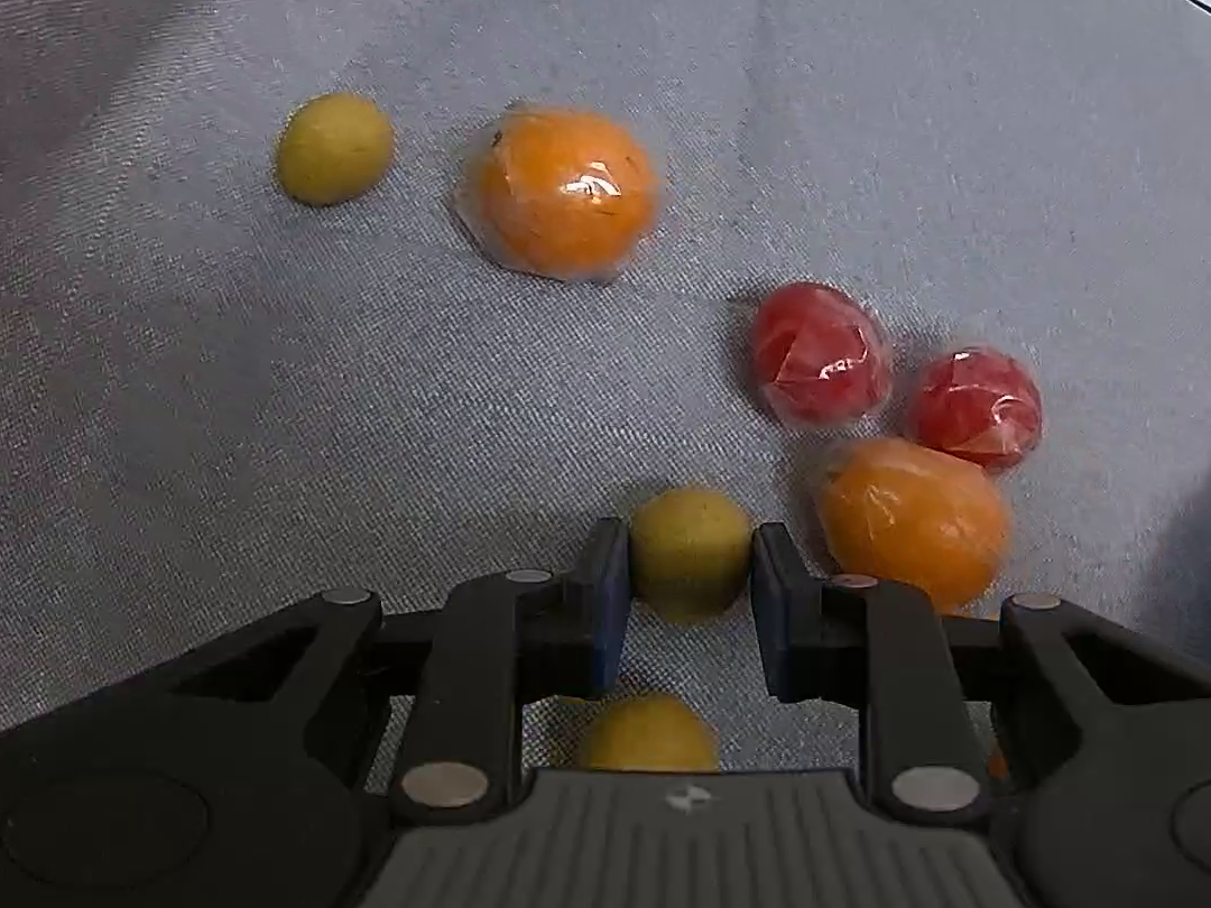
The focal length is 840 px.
Q: Quick check: width of the red plastic-wrapped fruit at <822, 368> in centimetres?
A: 3.1 cm
Q: what depth is the small yellow-green round fruit at <336, 146> at
(Unit: centimetres)
A: 18.0 cm
Q: Tell me the distance from the camera to the red plastic-wrapped fruit at <822, 368>. (Unit: centimetres)
A: 17.7 cm
